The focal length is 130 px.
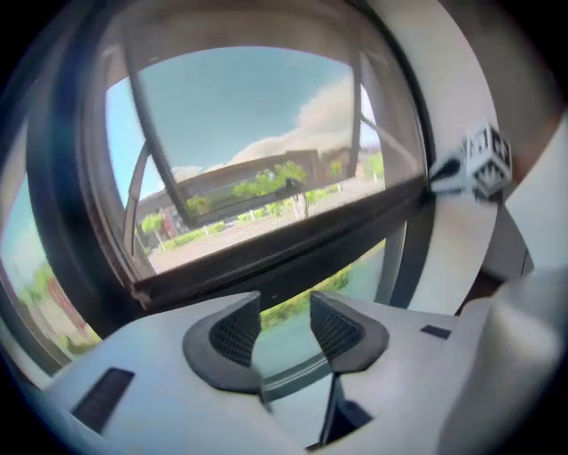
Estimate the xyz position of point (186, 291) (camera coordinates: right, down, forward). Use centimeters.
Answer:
(-12.5, 8.2, 13.9)

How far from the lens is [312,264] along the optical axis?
205 millimetres

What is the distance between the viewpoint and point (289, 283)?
192 millimetres

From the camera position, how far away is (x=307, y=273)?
0.203 meters

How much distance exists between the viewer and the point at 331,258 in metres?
0.219

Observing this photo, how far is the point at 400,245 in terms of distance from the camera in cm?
52.4

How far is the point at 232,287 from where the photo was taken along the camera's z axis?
0.528ft

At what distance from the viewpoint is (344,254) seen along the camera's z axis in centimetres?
23.1

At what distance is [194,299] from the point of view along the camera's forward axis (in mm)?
143

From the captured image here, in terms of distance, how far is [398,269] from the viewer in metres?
0.556
